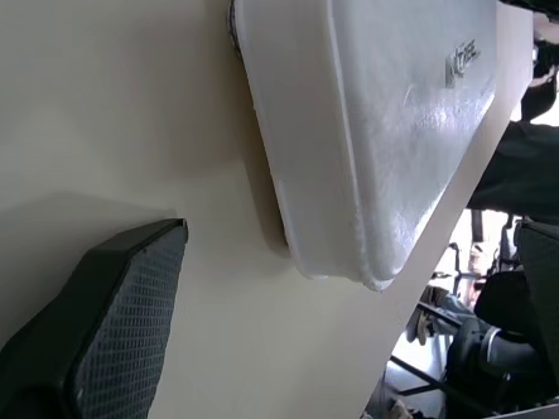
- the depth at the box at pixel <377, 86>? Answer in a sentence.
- In this image, the depth of the box at pixel <377, 86> is roughly 10.4 centimeters.
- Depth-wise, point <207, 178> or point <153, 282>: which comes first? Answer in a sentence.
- Of point <207, 178> and point <153, 282>, the lower depth value goes to point <153, 282>.
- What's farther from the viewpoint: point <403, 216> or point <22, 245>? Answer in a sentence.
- From the camera's viewpoint, the farther of point <403, 216> and point <22, 245> is point <403, 216>.
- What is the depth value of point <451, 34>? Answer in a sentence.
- Relative to the camera, point <451, 34> sits at a depth of 15.8 centimeters.
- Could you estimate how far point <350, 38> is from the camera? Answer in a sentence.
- In this image, the depth of point <350, 38> is roughly 9.4 centimeters.
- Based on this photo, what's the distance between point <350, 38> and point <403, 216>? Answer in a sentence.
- The distance separating point <350, 38> and point <403, 216> is roughly 4.9 centimeters.
